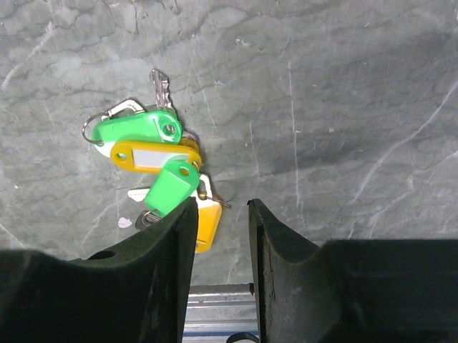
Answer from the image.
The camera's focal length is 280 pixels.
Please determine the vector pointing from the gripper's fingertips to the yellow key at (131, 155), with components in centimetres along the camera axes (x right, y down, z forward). (-5.3, -2.4, 0.2)
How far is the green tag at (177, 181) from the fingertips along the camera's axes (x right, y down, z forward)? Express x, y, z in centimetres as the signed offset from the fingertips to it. (-2.9, -1.0, 1.0)
